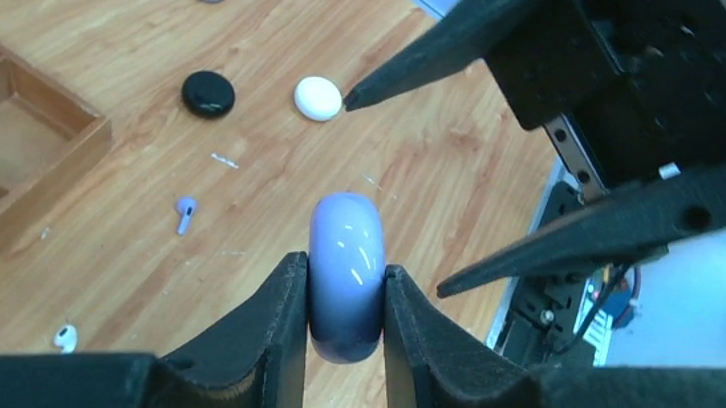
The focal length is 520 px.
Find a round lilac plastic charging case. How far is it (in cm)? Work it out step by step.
Position in the image: (347, 237)
Opposite edges: (347, 192), (347, 363)
Apparent size = 363 − 192 = 171 px
Physical size ≈ 4.7 cm
Depth = focal length × physical size / apparent size = 520 × 4.7 / 171 = 14.3 cm
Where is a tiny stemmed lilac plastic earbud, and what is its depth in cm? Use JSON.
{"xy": [183, 214], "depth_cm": 42.7}
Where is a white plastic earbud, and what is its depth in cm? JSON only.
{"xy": [65, 339], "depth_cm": 35.1}
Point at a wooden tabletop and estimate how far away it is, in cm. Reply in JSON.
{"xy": [116, 40], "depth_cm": 48.6}
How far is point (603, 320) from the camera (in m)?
0.56
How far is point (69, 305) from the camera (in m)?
0.37
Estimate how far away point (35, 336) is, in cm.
35.1
